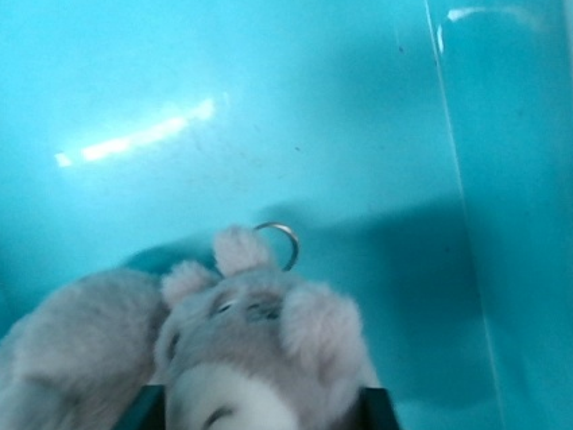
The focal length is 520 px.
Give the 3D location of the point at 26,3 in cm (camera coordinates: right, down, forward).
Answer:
(-10.8, -8.8, 22.1)

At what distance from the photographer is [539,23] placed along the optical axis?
133 millimetres

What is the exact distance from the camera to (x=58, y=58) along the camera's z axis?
0.225 meters

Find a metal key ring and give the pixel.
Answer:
(281, 240)

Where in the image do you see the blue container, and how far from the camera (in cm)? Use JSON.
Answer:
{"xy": [197, 78], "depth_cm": 22.3}

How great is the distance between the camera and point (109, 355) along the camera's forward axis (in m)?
0.197

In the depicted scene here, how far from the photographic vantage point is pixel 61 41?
0.733 ft

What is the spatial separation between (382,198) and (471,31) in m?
0.077

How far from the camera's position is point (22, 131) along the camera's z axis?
23.3 centimetres

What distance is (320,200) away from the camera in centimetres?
23.1

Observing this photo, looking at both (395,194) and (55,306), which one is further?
(395,194)

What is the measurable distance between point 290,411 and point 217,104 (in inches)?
5.37

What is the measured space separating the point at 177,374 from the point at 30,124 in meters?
0.142

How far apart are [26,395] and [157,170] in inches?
4.07

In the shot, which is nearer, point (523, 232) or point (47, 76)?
point (523, 232)

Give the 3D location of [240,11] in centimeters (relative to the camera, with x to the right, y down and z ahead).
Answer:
(-1.9, -8.3, 21.6)

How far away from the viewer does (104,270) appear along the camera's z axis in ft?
0.745

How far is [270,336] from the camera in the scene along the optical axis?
0.150 metres

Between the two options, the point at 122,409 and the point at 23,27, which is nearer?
the point at 122,409
